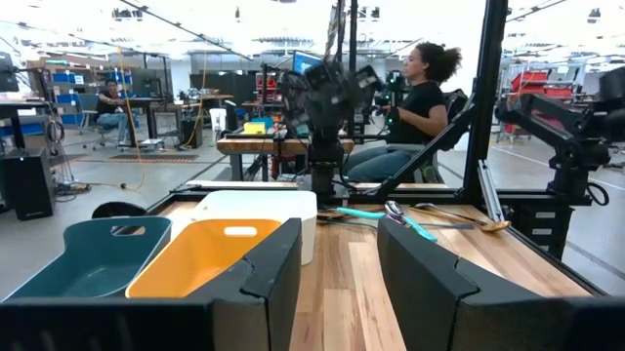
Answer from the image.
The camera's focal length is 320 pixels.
Q1. What depth would a depth sensor at the camera report for the surface at (189, 190)?
A) 0.82 metres B) 1.77 metres C) 1.20 metres
A1. A) 0.82 metres

Q2. Is the surface at (119, 144) or the surface at (171, 288) the nearer one?
A) the surface at (171, 288) B) the surface at (119, 144)
A2. A) the surface at (171, 288)

Q3. What's farther from the viewpoint: the surface at (113, 55) or the surface at (29, 196)?
A) the surface at (113, 55) B) the surface at (29, 196)
A3. A) the surface at (113, 55)

Q4. Does the surface at (91, 164) fall at a range of less than 2 metres from the camera?
A) Yes B) No
A4. B) No

Q5. Estimate the camera's range to the surface at (135, 289).
A) 0.66 metres B) 0.31 metres
A5. B) 0.31 metres

